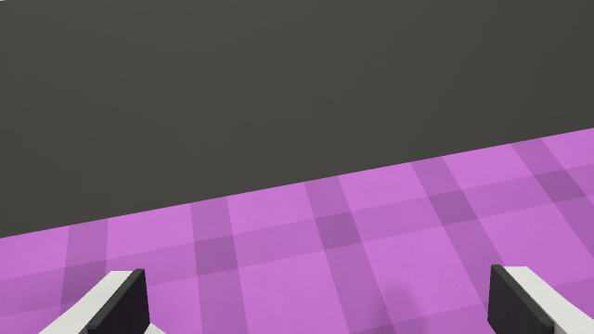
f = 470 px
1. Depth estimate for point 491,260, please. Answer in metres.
0.166 metres
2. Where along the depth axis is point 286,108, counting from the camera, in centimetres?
22.4 centimetres
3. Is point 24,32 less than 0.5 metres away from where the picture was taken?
Yes
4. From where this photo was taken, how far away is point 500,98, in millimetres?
226 millimetres
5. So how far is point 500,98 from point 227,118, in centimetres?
13.0 centimetres
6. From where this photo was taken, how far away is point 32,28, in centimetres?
27.4 centimetres
